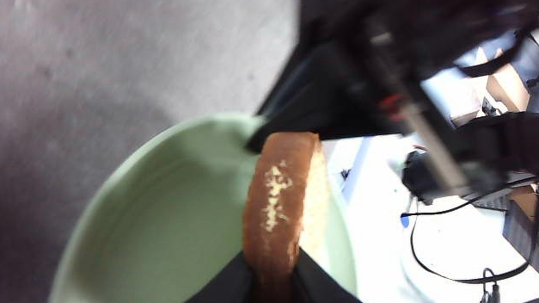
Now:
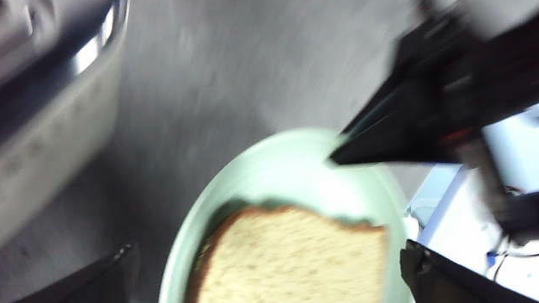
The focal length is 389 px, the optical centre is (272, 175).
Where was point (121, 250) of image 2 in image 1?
on the gripper
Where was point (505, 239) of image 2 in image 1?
[414, 200]
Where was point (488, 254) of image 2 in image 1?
[402, 215]
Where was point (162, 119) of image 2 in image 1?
[1, 108]
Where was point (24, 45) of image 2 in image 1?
out of view
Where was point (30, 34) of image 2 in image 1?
out of view
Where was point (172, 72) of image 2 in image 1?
[9, 46]
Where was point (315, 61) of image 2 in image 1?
[198, 29]
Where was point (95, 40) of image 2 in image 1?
out of view
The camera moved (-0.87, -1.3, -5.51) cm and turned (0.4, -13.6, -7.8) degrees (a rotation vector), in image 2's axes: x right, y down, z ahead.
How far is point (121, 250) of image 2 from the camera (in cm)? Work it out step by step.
Match in image 1: it moves with the camera, so can't triangulate
Depth by eye ~ 12.0 cm
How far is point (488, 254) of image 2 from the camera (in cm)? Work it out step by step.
Match in image 1: (402, 215)
Lens distortion: small
Corrected for the turn = (402, 215) rotated by (-0.4, 13.6, 7.8) degrees = (508, 249)
Shift in x = 508 - 488 = 20 px
Pixels from centre = 508 - 272 = 236 px
Depth = (focal length * move right - pixels from centre * move ahead) / shift = (389 * (-0.87) - 236 * (-5.51)) / 20 = (-338.43 - (-1300.36)) / 20 = 961.93 / 20 = 48.1 cm
